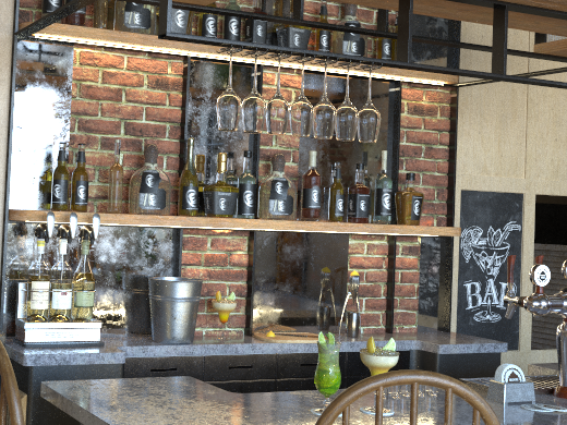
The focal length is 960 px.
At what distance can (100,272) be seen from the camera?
3.75 meters

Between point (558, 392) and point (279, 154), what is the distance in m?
1.53

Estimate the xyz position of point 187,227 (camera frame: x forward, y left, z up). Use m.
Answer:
(3.90, 0.39, -0.06)

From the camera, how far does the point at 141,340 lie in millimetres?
3740

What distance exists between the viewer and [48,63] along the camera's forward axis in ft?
11.9

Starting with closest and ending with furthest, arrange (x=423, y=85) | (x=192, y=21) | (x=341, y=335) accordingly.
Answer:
(x=192, y=21), (x=341, y=335), (x=423, y=85)

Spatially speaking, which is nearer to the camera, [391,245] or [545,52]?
[545,52]

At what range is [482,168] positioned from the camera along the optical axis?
15.6ft

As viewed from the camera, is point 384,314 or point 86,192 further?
point 384,314

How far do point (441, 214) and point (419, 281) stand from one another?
13.3 inches

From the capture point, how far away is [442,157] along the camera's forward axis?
463 centimetres

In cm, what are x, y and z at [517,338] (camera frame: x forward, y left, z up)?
(488, -113, -61)

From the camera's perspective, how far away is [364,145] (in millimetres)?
4397

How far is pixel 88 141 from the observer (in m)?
3.72

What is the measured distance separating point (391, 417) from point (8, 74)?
1944 mm

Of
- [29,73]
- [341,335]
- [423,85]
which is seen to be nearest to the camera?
[29,73]

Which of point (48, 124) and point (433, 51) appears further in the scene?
point (433, 51)

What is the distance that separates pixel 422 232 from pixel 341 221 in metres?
0.40

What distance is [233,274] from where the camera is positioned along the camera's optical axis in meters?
4.06

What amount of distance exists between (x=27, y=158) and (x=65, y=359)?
0.80 m

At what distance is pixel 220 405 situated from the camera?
257 cm

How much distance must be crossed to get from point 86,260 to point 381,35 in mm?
1348

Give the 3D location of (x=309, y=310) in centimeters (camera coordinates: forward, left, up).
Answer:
(426, -11, -42)
